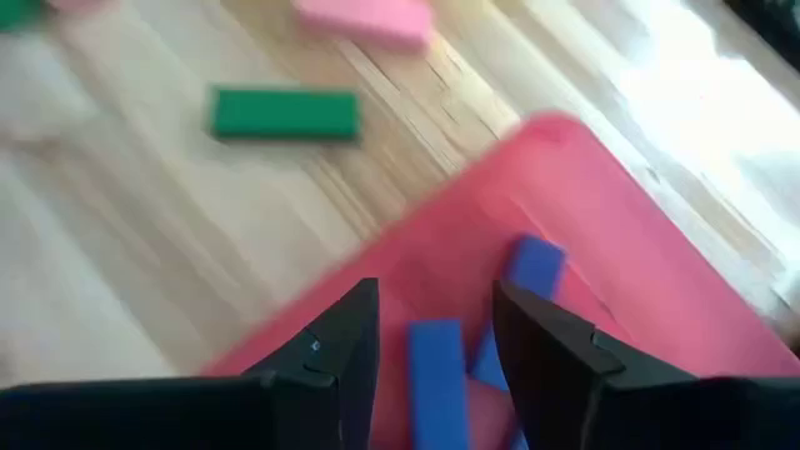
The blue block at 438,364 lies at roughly 18 centimetres from the camera.
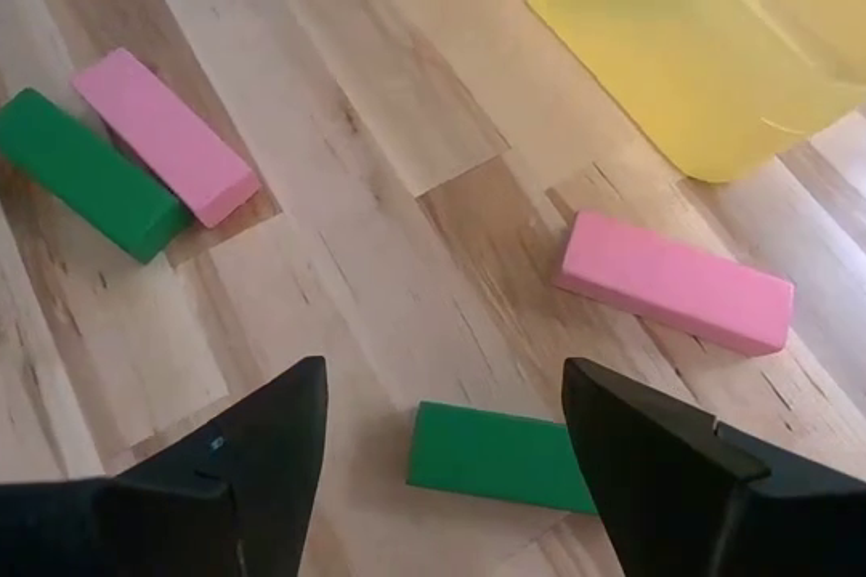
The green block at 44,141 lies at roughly 18 centimetres from the camera.
